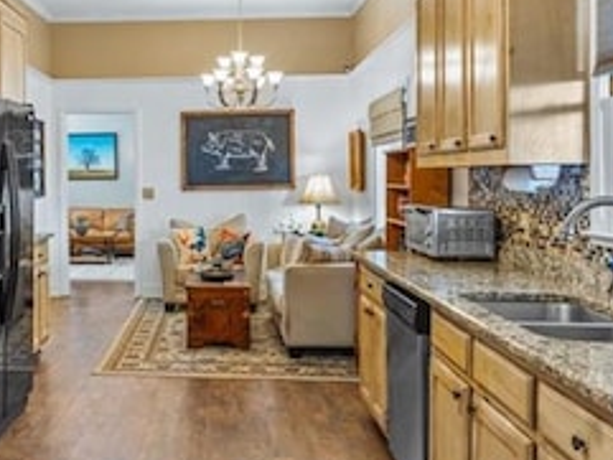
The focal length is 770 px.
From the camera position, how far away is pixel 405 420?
3.42m

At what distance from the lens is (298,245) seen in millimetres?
6760

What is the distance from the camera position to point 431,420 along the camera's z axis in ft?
10.2

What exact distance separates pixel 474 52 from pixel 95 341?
3.96 m

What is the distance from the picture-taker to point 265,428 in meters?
4.23

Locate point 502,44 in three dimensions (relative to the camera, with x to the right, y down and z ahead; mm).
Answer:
(749, -744, 3232)

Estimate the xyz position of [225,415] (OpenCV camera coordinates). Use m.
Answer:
(-0.48, 1.04, 4.39)

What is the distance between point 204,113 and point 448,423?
6.04 m

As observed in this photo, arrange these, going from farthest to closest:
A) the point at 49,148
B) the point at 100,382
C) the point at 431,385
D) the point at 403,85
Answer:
the point at 49,148
the point at 403,85
the point at 100,382
the point at 431,385

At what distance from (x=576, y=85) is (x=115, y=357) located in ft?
12.2

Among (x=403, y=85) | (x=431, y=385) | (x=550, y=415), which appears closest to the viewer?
(x=550, y=415)

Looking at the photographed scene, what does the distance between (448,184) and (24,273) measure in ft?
9.06

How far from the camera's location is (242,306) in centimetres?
596

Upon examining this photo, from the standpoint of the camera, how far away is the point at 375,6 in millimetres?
7171

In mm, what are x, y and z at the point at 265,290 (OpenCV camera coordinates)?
(-425, 570, 7402)

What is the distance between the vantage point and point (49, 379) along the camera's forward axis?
16.3 feet

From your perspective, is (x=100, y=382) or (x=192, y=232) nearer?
(x=100, y=382)

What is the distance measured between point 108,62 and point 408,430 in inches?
238

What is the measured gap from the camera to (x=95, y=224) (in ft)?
38.7

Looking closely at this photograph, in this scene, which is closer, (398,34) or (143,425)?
(143,425)

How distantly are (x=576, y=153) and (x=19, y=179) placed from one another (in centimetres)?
269

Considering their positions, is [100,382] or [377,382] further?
[100,382]

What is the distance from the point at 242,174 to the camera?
852cm
